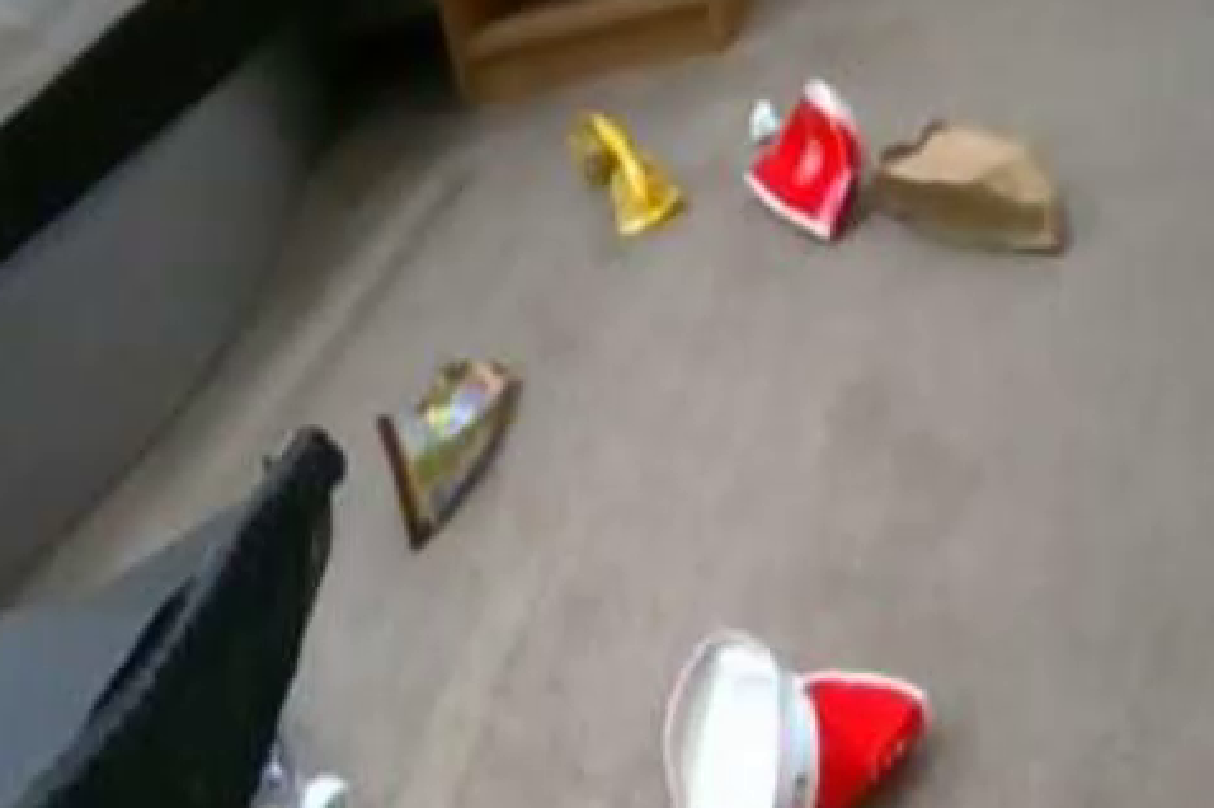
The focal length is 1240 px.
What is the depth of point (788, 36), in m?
1.62
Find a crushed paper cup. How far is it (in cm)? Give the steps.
Pixel: (773, 758)
Opposite edges: (664, 738), (869, 797)
Apparent size = √((869 − 664)² + (797 − 738)²) = 213 px
True size ≈ 11.4 cm
Distance from the camera = focal length × true size / apparent size = 1240 × 11.4 / 213 = 66.4 cm
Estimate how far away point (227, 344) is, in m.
1.33
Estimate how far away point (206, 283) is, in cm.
131.5
